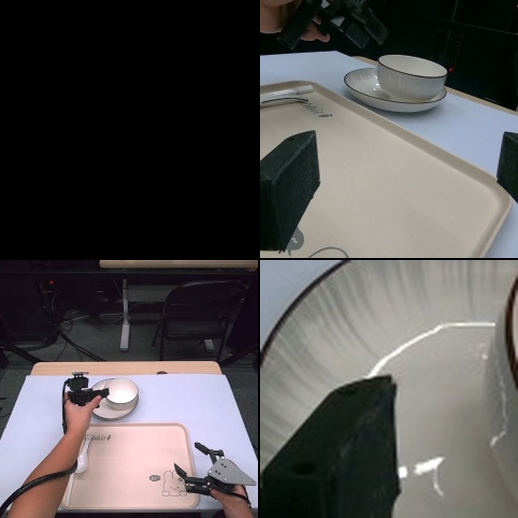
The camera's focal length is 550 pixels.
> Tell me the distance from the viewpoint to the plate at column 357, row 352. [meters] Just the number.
0.203
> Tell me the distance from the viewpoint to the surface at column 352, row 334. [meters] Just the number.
0.203
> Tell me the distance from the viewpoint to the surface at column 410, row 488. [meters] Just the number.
0.186
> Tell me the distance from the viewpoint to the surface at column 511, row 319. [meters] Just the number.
0.137
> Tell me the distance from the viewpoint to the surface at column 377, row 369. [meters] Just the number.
0.206
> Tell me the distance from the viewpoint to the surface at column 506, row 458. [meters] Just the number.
0.143
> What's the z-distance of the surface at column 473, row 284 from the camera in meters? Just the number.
0.222
